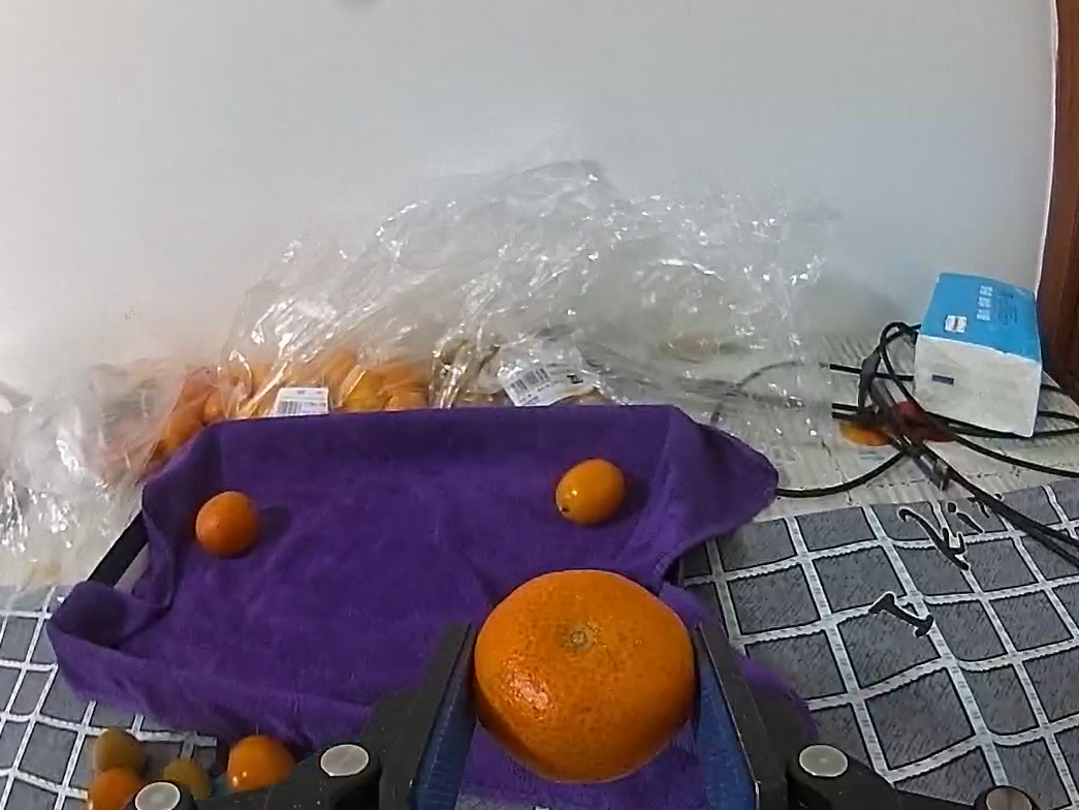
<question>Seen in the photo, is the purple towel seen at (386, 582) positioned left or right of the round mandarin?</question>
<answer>left</answer>
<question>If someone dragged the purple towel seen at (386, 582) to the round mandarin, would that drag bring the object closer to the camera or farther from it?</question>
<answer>closer</answer>
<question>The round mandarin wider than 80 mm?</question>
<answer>nope</answer>
